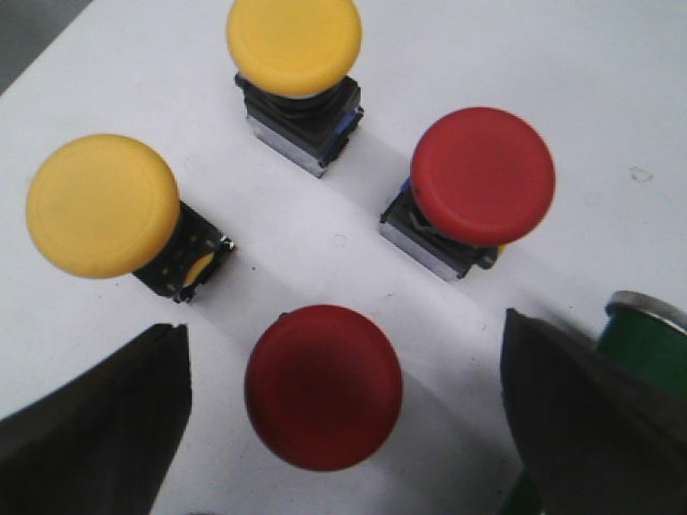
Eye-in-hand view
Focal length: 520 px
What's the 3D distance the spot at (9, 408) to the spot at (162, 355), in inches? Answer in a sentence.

The distance of the spot at (9, 408) from the spot at (162, 355) is about 5.4 in.

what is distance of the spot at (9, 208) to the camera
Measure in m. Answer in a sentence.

The spot at (9, 208) has a depth from the camera of 0.211 m.

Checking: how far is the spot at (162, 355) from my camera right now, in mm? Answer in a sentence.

The spot at (162, 355) appears at a camera distance of 99 mm.

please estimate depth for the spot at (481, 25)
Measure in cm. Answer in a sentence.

The spot at (481, 25) is at a depth of 23.4 cm.

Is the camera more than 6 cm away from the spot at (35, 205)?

yes

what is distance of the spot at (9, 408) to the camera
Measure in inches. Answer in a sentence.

The spot at (9, 408) is at a depth of 7.6 in.

